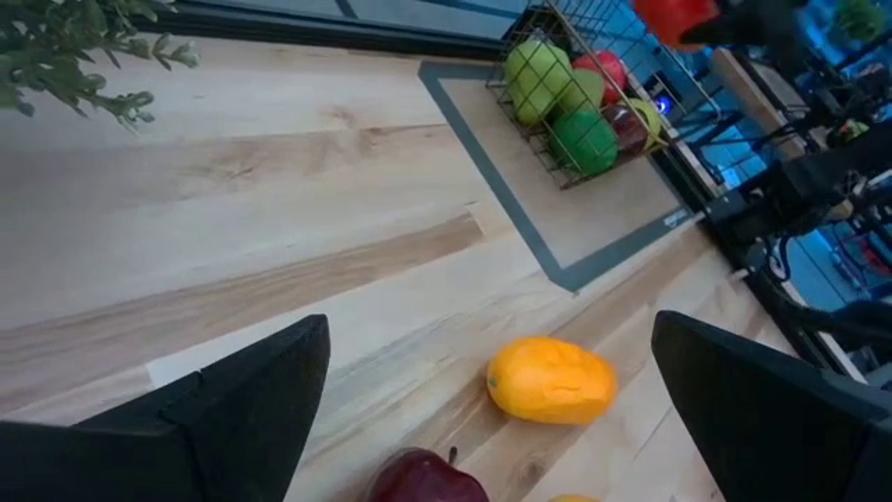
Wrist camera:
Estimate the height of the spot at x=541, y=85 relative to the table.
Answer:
About 0.060 m
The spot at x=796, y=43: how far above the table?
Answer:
About 0.241 m
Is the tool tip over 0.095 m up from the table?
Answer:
Yes
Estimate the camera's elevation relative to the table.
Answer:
About 0.261 m
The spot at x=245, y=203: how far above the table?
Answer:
About 0.000 m
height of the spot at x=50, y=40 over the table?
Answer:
About 0.110 m
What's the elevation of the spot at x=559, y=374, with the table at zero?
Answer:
About 0.049 m
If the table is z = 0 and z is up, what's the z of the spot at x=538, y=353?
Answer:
About 0.045 m
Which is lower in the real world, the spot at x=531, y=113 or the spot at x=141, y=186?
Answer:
The spot at x=141, y=186
